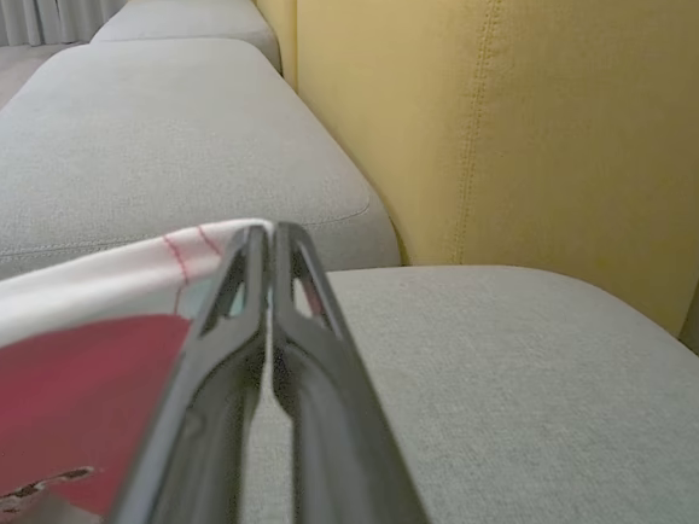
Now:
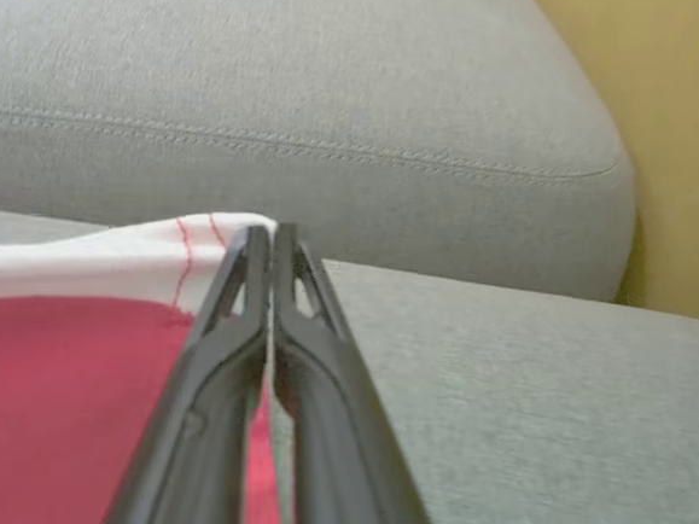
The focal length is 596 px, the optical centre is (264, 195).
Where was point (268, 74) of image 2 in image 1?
[150, 200]
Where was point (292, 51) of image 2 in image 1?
[163, 185]
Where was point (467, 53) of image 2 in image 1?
[272, 165]
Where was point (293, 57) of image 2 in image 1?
[164, 188]
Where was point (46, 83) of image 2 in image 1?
[11, 234]
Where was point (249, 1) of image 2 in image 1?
[131, 162]
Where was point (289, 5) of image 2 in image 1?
[157, 160]
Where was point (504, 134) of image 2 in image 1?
[296, 204]
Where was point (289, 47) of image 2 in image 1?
[160, 183]
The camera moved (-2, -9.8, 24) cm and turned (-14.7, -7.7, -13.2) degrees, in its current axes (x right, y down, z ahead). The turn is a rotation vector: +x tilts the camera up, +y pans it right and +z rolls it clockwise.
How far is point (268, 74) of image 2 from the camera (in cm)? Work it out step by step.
In image 1: (150, 200)
Lens distortion: small
Without the rotation = (150, 200) rotated by (14.7, 7.7, 13.2) degrees = (248, 28)
Parallax in y = 28 - 74 = -46 px
Pixels from centre = 28 - 195 = -167 px
Depth = (focal length * move down - pixels from centre * move ahead) / parallax = (596 * (-9.8) - (-167) * 24) / (-46) = (-5840.8 - (-4008)) / (-46) = -1832.8 / (-46) = 39.8 cm
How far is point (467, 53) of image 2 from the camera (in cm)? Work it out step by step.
In image 1: (272, 165)
Lens distortion: small
Without the rotation = (272, 165) rotated by (14.7, 7.7, 13.2) degrees = (380, 18)
Parallax in x = 380 - 467 = -87 px
Pixels from centre = 380 - 264 = 116 px
Depth = (focal length * move right - pixels from centre * move ahead) / parallax = (596 * (-2) - 116 * 24) / (-87) = (-1192 - 2784) / (-87) = -3976 / (-87) = 45.7 cm
